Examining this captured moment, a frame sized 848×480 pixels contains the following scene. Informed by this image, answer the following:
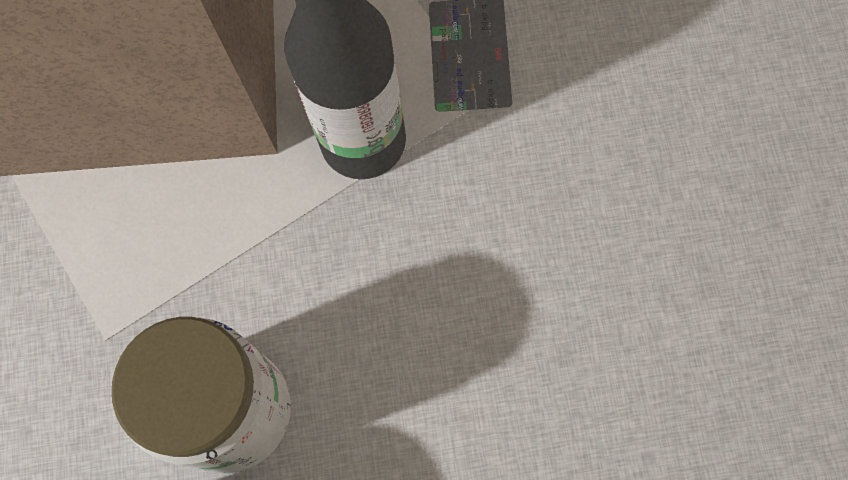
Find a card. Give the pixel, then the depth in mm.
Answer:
(469,55), 684 mm

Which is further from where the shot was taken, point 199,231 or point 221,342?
point 199,231

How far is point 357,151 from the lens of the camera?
613mm

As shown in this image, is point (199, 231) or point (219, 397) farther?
point (199, 231)

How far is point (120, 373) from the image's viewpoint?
514 mm

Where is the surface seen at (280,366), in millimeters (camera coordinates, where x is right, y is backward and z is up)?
(-93, -628, -82)

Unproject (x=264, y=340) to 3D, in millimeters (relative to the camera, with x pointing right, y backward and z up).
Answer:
(-104, -634, -66)

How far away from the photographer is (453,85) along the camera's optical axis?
2.224 ft

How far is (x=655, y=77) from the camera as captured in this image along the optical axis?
676 millimetres

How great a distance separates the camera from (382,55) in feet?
1.734

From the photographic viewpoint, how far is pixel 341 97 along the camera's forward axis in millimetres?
536

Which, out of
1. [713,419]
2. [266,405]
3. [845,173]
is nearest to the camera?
[266,405]

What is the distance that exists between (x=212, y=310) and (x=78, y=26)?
0.718ft

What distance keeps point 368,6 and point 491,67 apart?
18.2 centimetres

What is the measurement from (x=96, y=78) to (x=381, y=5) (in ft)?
0.759

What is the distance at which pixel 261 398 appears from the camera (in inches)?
20.78

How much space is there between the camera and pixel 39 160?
2.137 feet

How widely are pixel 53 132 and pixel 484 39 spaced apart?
11.68 inches
